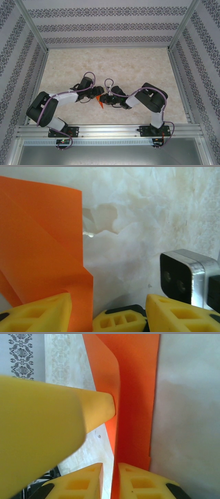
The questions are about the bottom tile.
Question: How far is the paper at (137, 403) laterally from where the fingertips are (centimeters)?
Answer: right 1.7 centimeters

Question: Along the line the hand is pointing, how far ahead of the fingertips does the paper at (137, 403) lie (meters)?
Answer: 0.013 meters

